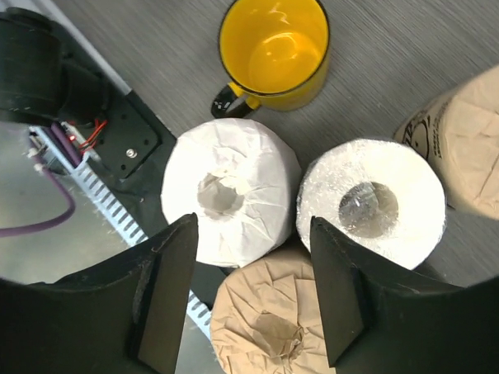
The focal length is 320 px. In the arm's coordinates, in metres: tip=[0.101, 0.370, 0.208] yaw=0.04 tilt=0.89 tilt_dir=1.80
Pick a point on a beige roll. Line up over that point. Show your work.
Beige roll: at (266, 327)
Spot straight below the gripper: (279, 212)
Gap right in the image ≈ -0.008 m
Gap up in the image ≈ -0.083 m
Image right, in the arm's axes = (cos(yaw), sin(yaw)) = (cos(0.04), sin(0.04)) = (0.999, 0.040)
Image up, in the arm's axes = (-sin(yaw), cos(yaw)) = (-0.040, 0.999)
Move = gap right × image right + gap up × image up = -0.008 × (0.999, 0.040) + (-0.083) × (-0.040, 0.999) = (-0.005, -0.083) m
Target = tip + move = (0.101, 0.370) + (-0.005, -0.083) = (0.096, 0.287) m
Distance to move = √((-0.005)² + (-0.083)²) = 0.083 m
Lined up to begin with (within 0.02 m)? 0.083 ≥ 0.02, so no
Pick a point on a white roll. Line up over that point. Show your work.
White roll: at (373, 187)
Spot straight below the gripper: (279, 212)
Gap right in the image ≈ 0.064 m
Gap up in the image ≈ 0.018 m
Image right, in the arm's axes = (cos(yaw), sin(yaw)) = (cos(0.04), sin(0.04)) = (0.999, 0.040)
Image up, in the arm's axes = (-sin(yaw), cos(yaw)) = (-0.040, 0.999)
Move = gap right × image right + gap up × image up = 0.064 × (0.999, 0.040) + 0.018 × (-0.040, 0.999) = (0.063, 0.021) m
Target = tip + move = (0.101, 0.370) + (0.063, 0.021) = (0.164, 0.391) m
Distance to move = √(0.063² + 0.021²) = 0.066 m
Lined up to begin with (within 0.02 m)? 0.066 ≥ 0.02, so no
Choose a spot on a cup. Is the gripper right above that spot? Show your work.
Cup: at (274, 36)
Spot straight below the gripper: (279, 212)
Gap right in the image ≈ -0.020 m
Gap up in the image ≈ 0.164 m
Image right, in the arm's axes = (cos(yaw), sin(yaw)) = (cos(0.04), sin(0.04)) = (0.999, 0.040)
Image up, in the arm's axes = (-sin(yaw), cos(yaw)) = (-0.040, 0.999)
Move = gap right × image right + gap up × image up = -0.020 × (0.999, 0.040) + 0.164 × (-0.040, 0.999) = (-0.027, 0.163) m
Target = tip + move = (0.101, 0.370) + (-0.027, 0.163) = (0.074, 0.533) m
Distance to move = √((-0.027)² + 0.163²) = 0.165 m
Lined up (within 0.02 m)? 0.165 ≥ 0.02, so no
